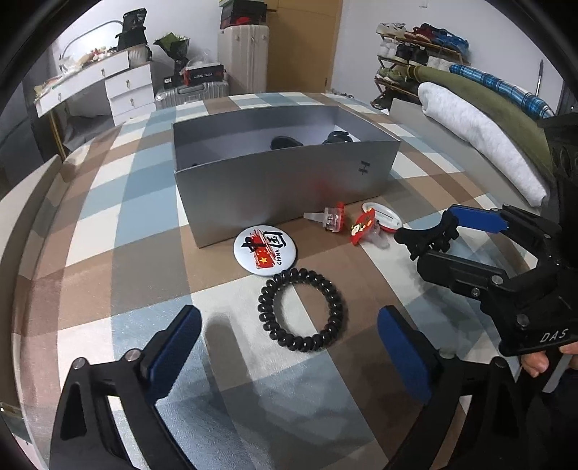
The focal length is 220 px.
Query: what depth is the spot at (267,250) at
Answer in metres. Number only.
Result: 0.148
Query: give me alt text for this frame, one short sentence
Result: Robot gripper over a table with a bead bracelet, a round badge and an open box.
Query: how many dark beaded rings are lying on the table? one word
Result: One
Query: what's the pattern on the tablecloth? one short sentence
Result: It has wide checks and stripes in blue, brown and white.
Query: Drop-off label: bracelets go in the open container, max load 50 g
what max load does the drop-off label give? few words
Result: 50 g
